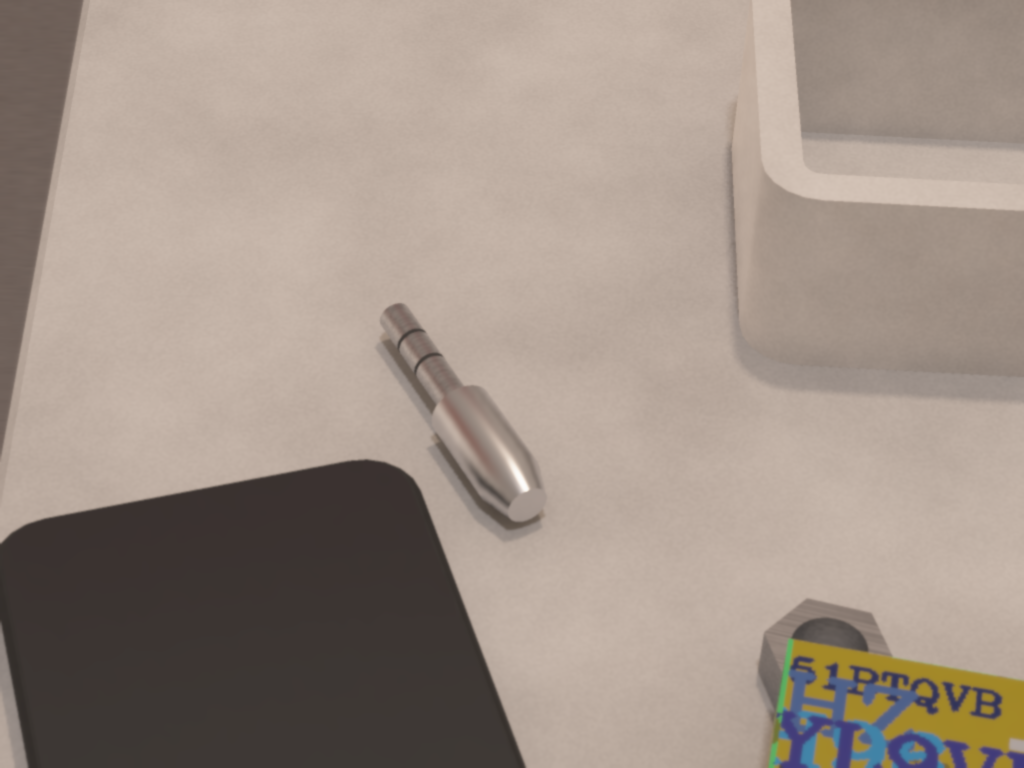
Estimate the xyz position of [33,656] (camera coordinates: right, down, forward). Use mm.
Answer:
(-79, 45, 378)

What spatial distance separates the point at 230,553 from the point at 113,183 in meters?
0.117

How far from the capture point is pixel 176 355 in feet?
1.457

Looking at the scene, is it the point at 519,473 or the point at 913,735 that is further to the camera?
the point at 519,473

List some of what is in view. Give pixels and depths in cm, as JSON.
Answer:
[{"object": "plug", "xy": [470, 424], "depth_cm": 41.6}]

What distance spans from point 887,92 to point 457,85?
95mm

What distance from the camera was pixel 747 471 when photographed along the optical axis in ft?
1.399

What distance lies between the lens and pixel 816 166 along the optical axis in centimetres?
48.9

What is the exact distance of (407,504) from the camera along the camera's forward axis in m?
0.406

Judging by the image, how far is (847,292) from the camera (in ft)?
1.426

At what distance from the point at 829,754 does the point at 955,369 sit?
122 millimetres

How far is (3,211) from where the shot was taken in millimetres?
1878

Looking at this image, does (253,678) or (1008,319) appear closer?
(253,678)

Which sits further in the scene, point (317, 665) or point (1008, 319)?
point (1008, 319)

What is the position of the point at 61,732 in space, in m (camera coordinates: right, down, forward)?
(-0.072, 0.056, 0.367)

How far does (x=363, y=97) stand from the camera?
50.7 centimetres

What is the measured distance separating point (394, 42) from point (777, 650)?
199 millimetres

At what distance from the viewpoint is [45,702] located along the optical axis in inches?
14.61
